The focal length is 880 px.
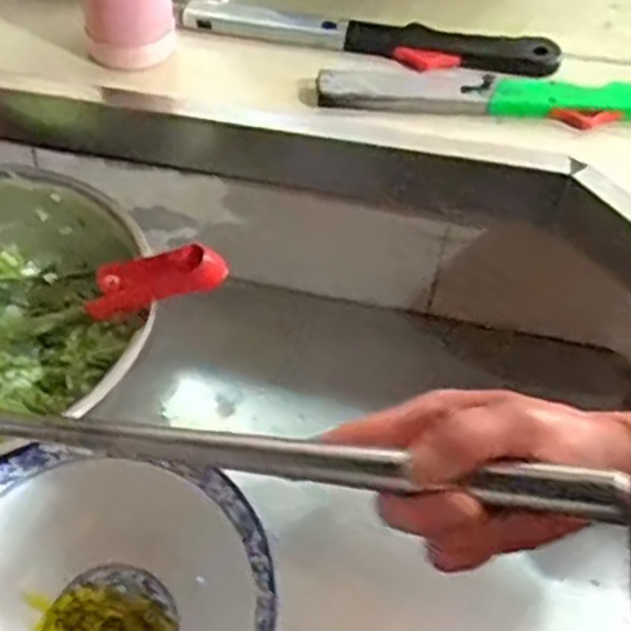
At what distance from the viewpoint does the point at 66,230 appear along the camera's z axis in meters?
0.673

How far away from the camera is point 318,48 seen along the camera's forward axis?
0.673 metres

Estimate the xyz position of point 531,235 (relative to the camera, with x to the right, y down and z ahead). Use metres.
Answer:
(0.156, -0.059, 0.654)

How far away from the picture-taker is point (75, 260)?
694 millimetres

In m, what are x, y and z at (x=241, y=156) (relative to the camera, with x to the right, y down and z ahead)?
(-0.056, -0.120, 0.657)

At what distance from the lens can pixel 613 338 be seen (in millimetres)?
725

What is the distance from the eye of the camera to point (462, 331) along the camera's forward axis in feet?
2.514

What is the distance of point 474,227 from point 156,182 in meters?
0.251

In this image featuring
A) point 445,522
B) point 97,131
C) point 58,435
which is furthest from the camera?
point 97,131

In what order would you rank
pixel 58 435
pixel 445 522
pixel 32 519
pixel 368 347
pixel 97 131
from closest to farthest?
pixel 445 522, pixel 58 435, pixel 32 519, pixel 97 131, pixel 368 347

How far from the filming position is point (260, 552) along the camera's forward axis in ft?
1.657

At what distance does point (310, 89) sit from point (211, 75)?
0.264ft

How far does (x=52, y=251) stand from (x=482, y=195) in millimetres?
335

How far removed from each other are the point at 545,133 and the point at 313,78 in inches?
6.64

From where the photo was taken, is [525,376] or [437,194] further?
[525,376]

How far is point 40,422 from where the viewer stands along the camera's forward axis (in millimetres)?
438

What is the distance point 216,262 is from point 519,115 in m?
0.252

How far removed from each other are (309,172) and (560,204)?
177 mm

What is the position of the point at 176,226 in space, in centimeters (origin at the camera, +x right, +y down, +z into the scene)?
(-11.5, -7.5, 72.6)

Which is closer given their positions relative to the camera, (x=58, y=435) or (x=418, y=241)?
(x=58, y=435)

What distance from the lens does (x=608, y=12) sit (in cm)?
73.0

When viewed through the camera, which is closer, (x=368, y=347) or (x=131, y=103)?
(x=131, y=103)

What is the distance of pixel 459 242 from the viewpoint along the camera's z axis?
2.249 feet
